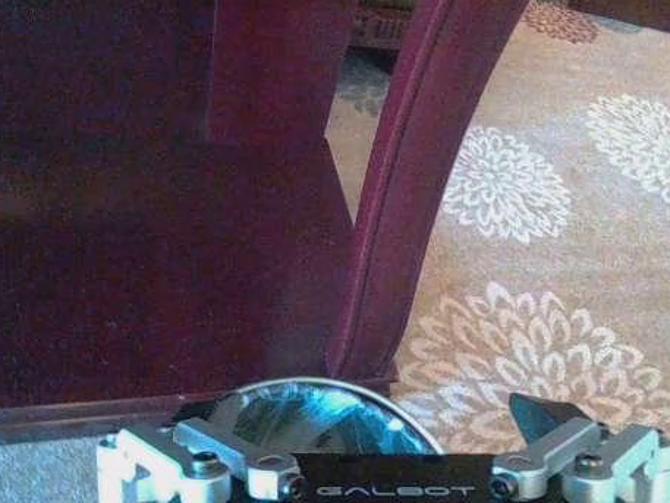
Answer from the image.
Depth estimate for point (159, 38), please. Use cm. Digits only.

74.5

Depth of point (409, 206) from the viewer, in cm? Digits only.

52.2

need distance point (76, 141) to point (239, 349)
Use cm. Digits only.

39.1

